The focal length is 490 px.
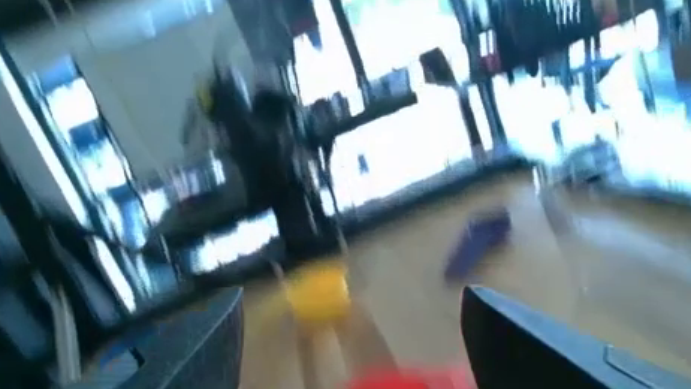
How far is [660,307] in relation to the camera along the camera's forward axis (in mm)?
384

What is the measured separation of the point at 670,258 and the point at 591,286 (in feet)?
0.235

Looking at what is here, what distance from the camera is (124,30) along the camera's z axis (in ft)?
6.167

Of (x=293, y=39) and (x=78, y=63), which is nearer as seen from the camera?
(x=293, y=39)

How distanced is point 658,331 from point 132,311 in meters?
0.712

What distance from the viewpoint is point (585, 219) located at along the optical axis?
0.567 m

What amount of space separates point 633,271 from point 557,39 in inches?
95.70

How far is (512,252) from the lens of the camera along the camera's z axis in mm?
557

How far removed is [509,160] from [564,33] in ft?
6.836

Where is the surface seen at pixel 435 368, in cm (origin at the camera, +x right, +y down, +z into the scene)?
(7.6, 14.8, 40.7)

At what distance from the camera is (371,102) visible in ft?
5.337

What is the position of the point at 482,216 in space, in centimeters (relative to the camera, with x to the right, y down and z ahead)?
(18.7, 3.1, 67.9)

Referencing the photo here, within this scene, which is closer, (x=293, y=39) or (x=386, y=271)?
(x=386, y=271)

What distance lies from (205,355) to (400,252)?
1.986ft

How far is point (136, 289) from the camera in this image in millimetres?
802

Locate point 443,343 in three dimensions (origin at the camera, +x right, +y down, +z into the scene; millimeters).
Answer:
(88, 135, 436)

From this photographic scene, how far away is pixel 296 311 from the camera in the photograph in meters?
0.555

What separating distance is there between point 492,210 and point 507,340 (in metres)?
0.626

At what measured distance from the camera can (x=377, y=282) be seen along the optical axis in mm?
602

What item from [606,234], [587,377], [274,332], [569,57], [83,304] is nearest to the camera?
[587,377]

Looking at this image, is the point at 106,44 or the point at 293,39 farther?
the point at 106,44

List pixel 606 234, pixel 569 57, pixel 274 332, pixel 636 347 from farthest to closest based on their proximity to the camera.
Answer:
1. pixel 569 57
2. pixel 274 332
3. pixel 606 234
4. pixel 636 347

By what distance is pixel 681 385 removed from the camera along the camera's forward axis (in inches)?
2.57
